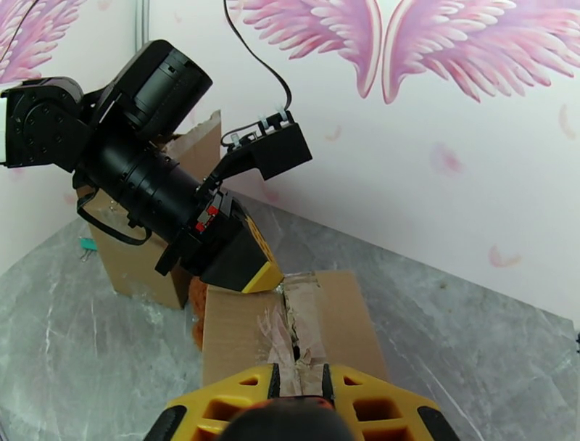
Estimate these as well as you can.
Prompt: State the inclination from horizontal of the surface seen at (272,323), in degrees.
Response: 4°

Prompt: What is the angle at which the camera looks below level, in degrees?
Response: 35°

